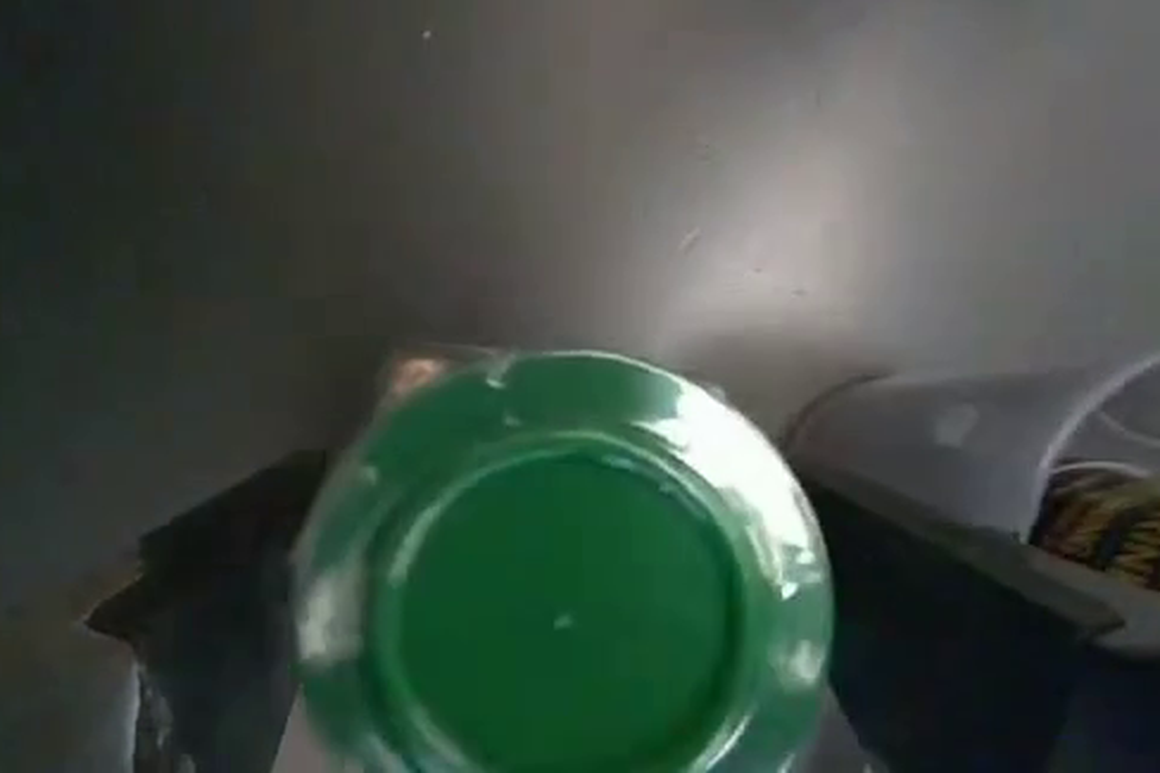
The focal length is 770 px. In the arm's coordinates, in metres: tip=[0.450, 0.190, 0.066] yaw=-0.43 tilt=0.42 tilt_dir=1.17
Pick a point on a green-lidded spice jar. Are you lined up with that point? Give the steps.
Green-lidded spice jar: pixel (564, 595)
Going straight down, the gripper lands at: (560, 478)
Error right in the picture ~ -0.003 m
Error up in the picture ~ -0.005 m
Picture right, in the arm's axes = (cos(yaw), sin(yaw)) = (cos(-0.43), sin(-0.43)) = (0.909, -0.417)
Picture up, in the arm's axes = (-sin(yaw), cos(yaw)) = (0.417, 0.909)
Move = error right * picture right + error up * picture up = -0.003 * (0.909, -0.417) + (-0.005) * (0.417, 0.909) = (-0.005, -0.003) m
Target = tip + move = (0.450, 0.190) + (-0.005, -0.003) = (0.445, 0.187) m
Length of the move = sqrt((-0.005)**2 + (-0.003)**2) = 0.006 m
Lined up (within 0.02 m)? 0.006 < 0.02, so yes
